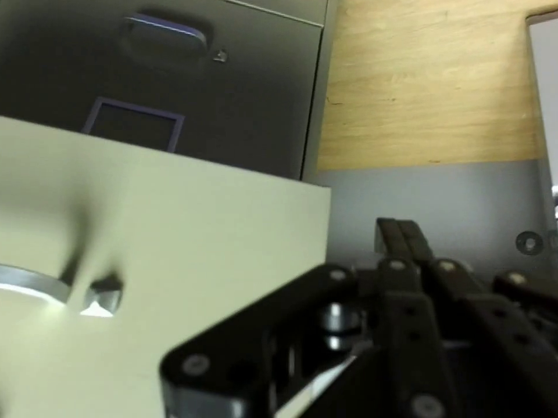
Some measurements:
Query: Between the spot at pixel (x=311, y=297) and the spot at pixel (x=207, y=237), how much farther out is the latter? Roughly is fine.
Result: 139 millimeters
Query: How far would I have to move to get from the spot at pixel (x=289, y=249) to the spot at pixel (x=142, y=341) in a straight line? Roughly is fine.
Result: 92 millimeters
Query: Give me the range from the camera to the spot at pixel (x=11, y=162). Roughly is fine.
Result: 250 millimeters
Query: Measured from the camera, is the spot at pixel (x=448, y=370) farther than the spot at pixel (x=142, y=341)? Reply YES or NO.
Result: NO
